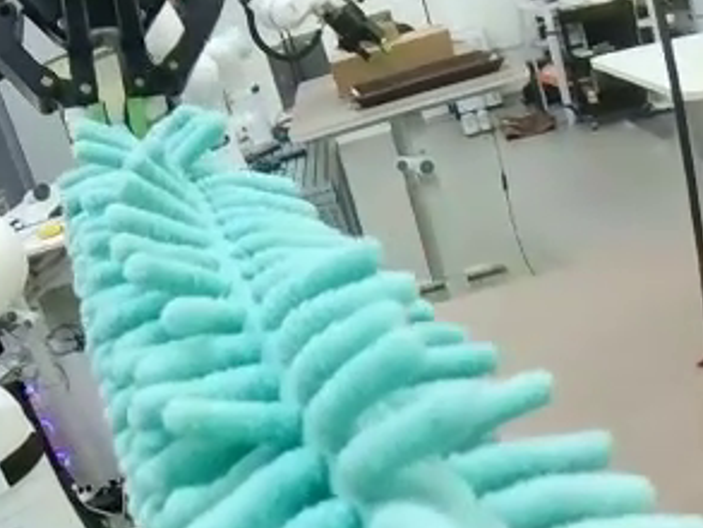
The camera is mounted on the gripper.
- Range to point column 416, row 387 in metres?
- 0.131 m
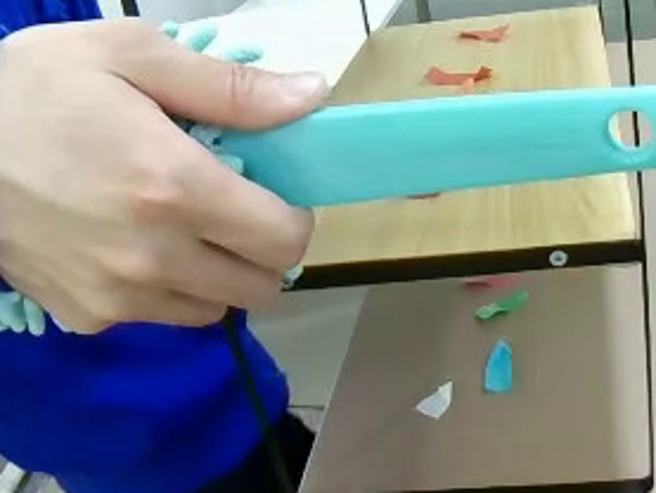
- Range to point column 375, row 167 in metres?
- 0.244 m
